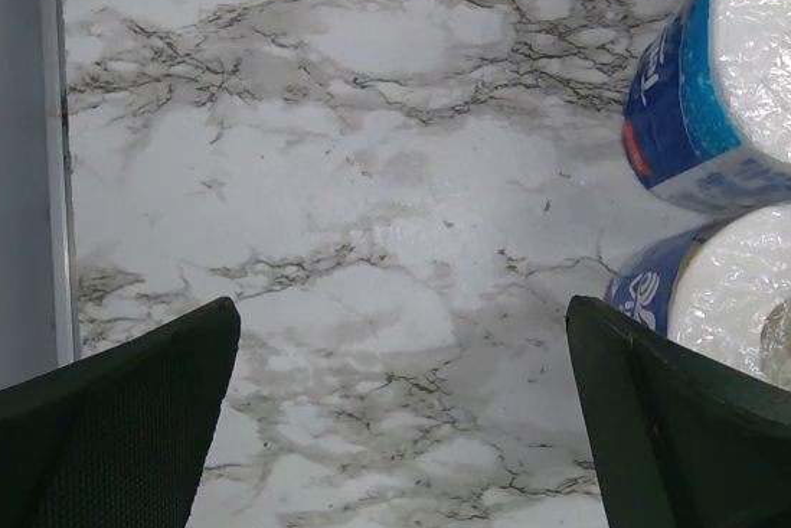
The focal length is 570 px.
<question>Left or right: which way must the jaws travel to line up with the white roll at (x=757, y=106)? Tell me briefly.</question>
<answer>My answer: right.</answer>
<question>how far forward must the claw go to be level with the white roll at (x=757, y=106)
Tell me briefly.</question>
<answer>Approximately 8.3 centimetres.</answer>
